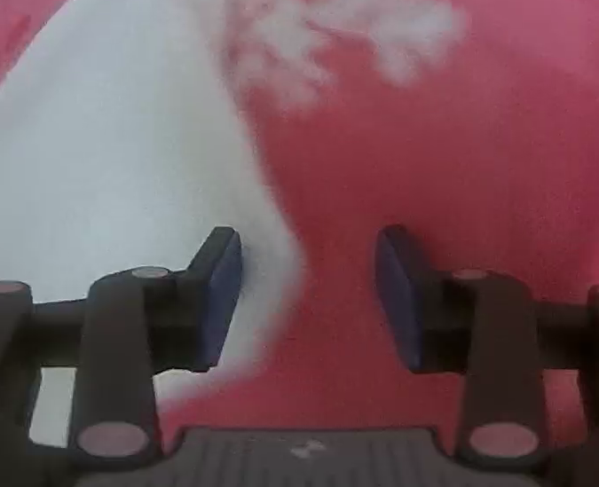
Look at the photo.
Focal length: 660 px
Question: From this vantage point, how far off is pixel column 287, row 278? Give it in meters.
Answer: 0.175 meters

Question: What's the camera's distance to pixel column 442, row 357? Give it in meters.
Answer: 0.102 meters

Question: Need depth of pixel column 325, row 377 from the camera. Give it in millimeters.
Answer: 156 millimeters

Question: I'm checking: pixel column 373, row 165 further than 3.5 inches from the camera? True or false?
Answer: True

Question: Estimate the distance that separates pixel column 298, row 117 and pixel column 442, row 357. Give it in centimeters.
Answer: 11.2 centimeters

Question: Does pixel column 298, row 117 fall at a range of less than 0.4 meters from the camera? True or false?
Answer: True

